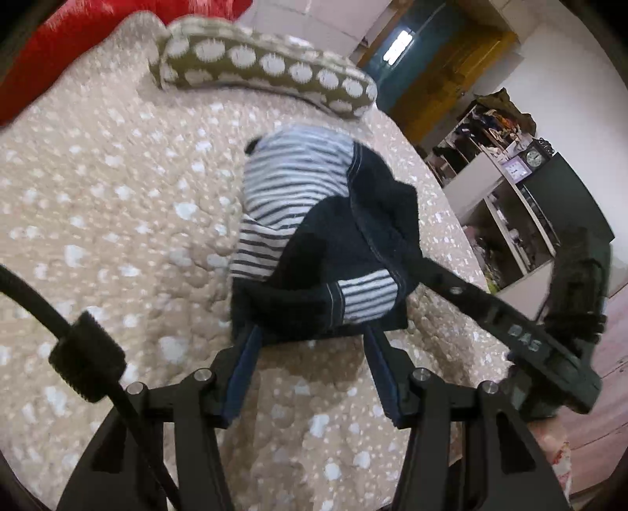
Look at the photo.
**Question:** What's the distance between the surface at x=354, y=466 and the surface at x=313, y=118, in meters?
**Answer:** 0.439 m

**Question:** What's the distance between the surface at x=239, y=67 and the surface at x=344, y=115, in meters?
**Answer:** 0.222 m

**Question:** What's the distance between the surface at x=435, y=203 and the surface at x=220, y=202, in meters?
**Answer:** 0.344 m

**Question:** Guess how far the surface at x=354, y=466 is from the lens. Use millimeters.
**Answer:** 123 mm

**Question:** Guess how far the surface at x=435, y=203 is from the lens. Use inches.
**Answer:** 14.4 in

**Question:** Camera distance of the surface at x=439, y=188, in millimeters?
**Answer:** 428 mm

